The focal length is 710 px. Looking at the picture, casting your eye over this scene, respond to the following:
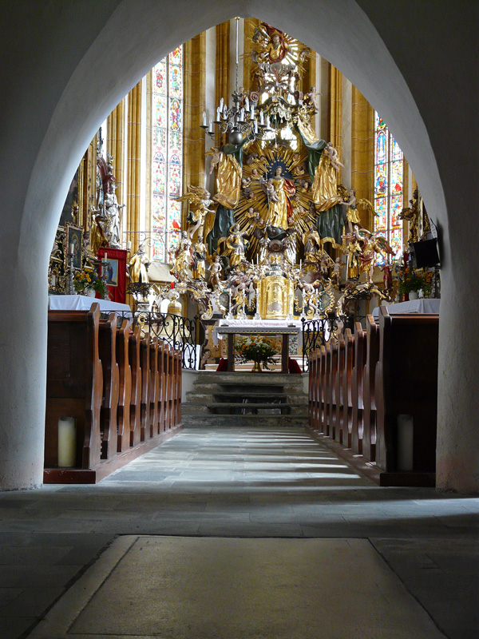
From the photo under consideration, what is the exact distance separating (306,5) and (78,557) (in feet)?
12.0

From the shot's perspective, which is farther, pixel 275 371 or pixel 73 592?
pixel 275 371

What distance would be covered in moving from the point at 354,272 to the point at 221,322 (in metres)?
4.82

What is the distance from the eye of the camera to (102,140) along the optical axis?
48.3 feet

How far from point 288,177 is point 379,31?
1556 cm

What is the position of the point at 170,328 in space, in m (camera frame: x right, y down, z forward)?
(-1.65, 0.22, 16.92)

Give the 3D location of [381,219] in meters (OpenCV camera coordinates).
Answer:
(3.78, -2.67, 18.95)

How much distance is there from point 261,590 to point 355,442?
3.59 metres

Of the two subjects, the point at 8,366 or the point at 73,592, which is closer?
the point at 73,592

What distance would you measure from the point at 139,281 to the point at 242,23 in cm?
849

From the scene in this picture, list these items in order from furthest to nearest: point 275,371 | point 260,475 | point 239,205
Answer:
point 239,205 → point 275,371 → point 260,475

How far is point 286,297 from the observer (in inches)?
672

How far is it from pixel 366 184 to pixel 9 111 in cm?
1626

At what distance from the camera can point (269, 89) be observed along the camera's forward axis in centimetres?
1916

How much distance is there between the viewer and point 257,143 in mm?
19328

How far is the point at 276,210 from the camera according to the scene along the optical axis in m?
18.4

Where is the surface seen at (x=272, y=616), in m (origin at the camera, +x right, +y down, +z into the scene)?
(0.09, 0.79, 1.88)

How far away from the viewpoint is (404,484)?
166 inches

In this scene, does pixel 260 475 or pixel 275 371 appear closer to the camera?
pixel 260 475

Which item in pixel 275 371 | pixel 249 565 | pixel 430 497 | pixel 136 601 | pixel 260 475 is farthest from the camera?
pixel 275 371

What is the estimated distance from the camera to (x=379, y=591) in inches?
82.4

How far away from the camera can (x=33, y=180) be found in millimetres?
3926

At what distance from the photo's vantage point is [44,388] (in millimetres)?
4152
